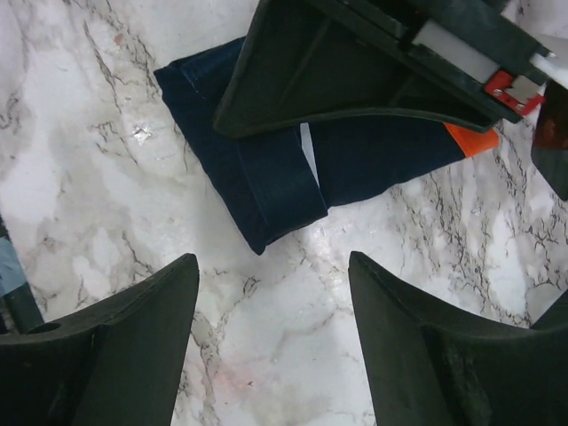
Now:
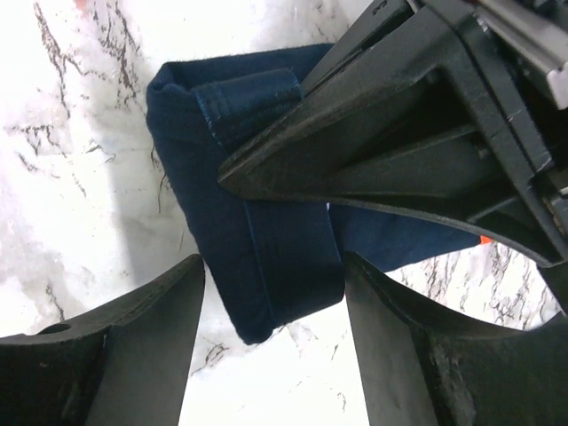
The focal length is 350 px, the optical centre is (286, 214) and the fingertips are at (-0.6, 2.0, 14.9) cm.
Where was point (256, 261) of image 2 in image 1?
[249, 186]
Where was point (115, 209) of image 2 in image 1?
[157, 171]
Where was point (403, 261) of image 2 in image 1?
[391, 180]
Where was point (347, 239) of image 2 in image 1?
[332, 167]
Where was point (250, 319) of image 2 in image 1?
[255, 234]
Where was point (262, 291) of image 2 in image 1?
[257, 208]
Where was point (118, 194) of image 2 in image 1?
[157, 161]
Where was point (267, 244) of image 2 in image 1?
[254, 169]
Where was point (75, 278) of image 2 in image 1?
[139, 226]
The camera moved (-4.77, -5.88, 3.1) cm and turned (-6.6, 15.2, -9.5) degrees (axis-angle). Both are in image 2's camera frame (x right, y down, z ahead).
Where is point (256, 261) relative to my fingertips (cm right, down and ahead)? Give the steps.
In image 1: (249, 186)
Lens distortion: small
Without the rotation = (249, 186) rotated by (6.6, -15.2, 9.5) degrees = (158, 127)
Shift in y = 127 - 261 = -134 px
Pixels from centre = 127 - 214 = -87 px
Depth = (focal length · move down - pixels from centre · move ahead) / shift = (350 · (-5.88) - (-87) · 3.1) / (-134) = (-2058 - (-269.7)) / (-134) = -1788.3 / (-134) = 13.3 cm
Right of the camera = (x - centre x) · depth / focal length = (256 - 286) · 13.3 / 350 = -1.1 cm
Down from the camera = (y - centre y) · depth / focal length = (261 - 214) · 13.3 / 350 = 1.8 cm
Offset = (right, down, depth) - fingertips = (-1.1, 1.8, 13.3) - (-0.6, 2.0, 14.9) = (-0.5, -0.2, -1.6) cm
Between the fingers? maybe
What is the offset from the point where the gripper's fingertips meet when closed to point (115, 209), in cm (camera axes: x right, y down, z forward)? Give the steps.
In image 1: (157, 171)
Lens distortion: small
Without the rotation = (157, 171) rotated by (6.6, -15.2, 9.5) degrees = (47, 86)
Shift in y = 86 - 209 = -123 px
Pixels from centre = 86 - 214 = -128 px
Depth = (focal length · move down - pixels from centre · move ahead) / shift = (350 · (-5.88) - (-128) · 3.1) / (-123) = (-2058 - (-396.8)) / (-123) = -1661.2 / (-123) = 13.5 cm
Right of the camera = (x - centre x) · depth / focal length = (115 - 286) · 13.5 / 350 = -6.6 cm
Down from the camera = (y - centre y) · depth / focal length = (209 - 214) · 13.5 / 350 = -0.2 cm
Offset = (right, down, depth) - fingertips = (-6.6, -0.2, 13.5) - (-0.6, 2.0, 14.9) = (-6.0, -2.2, -1.4) cm
Between the fingers? no
